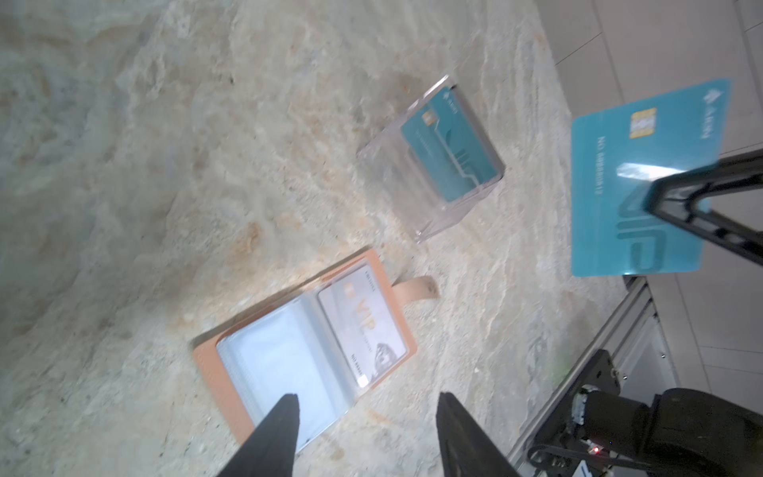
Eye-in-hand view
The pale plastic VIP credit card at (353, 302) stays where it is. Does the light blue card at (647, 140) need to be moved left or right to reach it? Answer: Left
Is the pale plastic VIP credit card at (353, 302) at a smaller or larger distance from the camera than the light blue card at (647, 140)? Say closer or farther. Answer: Farther
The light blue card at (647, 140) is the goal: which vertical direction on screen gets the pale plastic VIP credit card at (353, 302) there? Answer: Up
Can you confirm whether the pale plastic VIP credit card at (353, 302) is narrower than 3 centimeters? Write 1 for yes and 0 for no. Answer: 0
